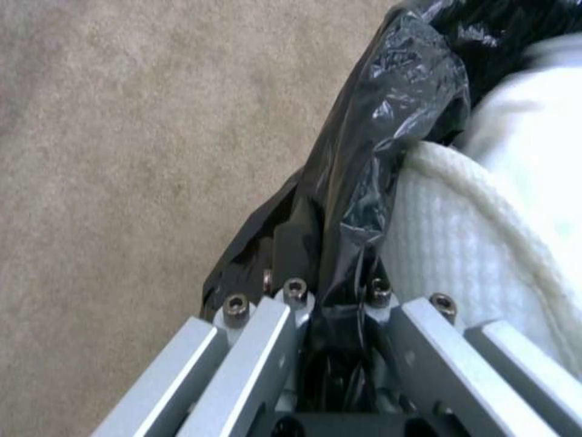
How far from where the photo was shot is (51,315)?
37.7 cm

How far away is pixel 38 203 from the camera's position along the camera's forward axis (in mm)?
411

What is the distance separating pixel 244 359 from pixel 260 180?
48.3 cm

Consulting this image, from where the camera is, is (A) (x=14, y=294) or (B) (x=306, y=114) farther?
(B) (x=306, y=114)

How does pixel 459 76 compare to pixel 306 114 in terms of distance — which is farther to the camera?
pixel 306 114

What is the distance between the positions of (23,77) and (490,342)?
0.623m

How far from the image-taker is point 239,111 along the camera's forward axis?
0.577 metres

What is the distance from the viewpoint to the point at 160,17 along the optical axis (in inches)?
22.70

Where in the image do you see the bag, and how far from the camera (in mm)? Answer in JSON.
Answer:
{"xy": [375, 151], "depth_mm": 106}

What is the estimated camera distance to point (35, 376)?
0.354 m

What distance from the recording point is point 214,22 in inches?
24.48

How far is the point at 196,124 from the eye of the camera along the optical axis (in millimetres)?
535

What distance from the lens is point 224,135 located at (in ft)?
1.800

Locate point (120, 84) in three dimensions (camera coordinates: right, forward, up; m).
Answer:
(-0.290, 0.506, 0.169)

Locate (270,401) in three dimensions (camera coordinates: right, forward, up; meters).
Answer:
(-0.005, 0.076, -0.035)

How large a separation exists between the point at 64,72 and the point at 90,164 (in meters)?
0.134

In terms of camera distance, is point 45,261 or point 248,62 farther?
point 248,62

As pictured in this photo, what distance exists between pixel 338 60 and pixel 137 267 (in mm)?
565
